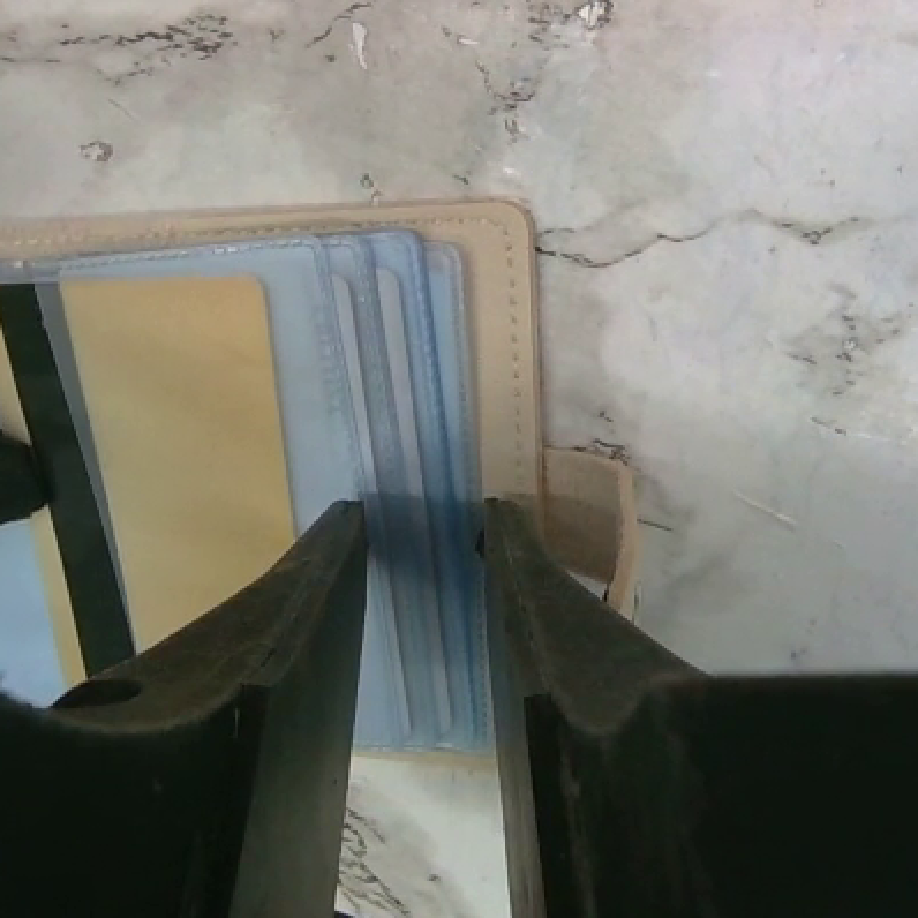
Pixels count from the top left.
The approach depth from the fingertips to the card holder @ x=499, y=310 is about 0.02m.
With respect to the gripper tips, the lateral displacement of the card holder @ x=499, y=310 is 0.01m right.
